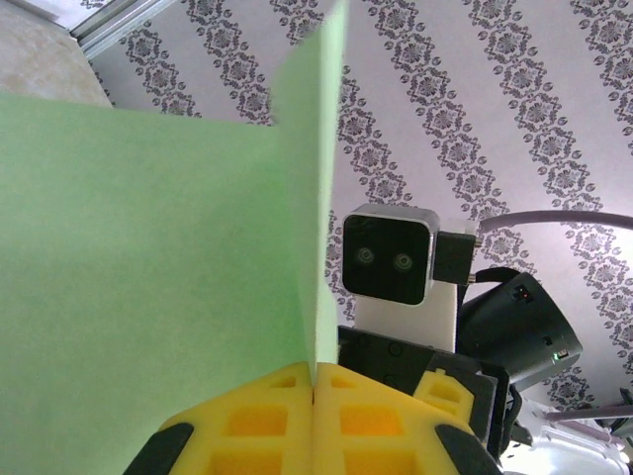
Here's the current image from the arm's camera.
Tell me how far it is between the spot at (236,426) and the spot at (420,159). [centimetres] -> 64.2
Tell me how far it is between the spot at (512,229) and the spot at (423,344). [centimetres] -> 55.6
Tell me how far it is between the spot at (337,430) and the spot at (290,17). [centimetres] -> 71.2
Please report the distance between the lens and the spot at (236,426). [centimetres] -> 6.9
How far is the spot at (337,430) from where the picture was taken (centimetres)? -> 6.2
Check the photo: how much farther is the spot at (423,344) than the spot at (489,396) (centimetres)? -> 5.1
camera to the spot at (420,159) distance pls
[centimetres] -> 65.6
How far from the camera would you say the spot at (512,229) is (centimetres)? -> 66.2
